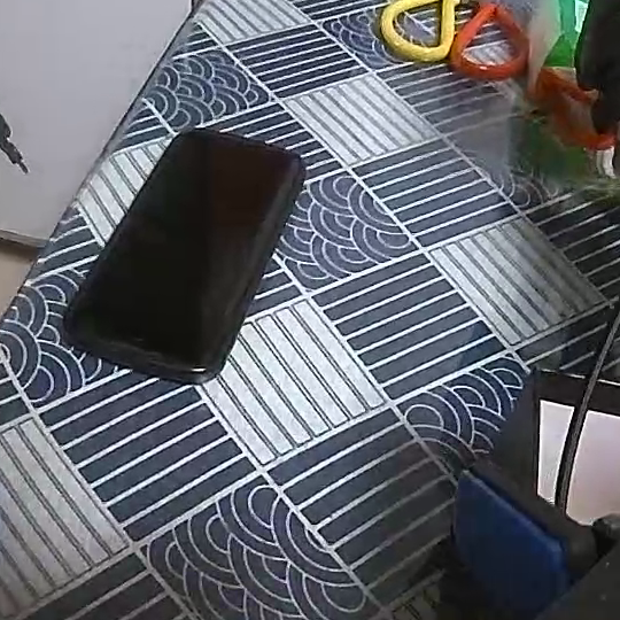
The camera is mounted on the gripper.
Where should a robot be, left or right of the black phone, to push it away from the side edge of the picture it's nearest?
left

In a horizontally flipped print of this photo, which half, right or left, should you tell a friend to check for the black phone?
right

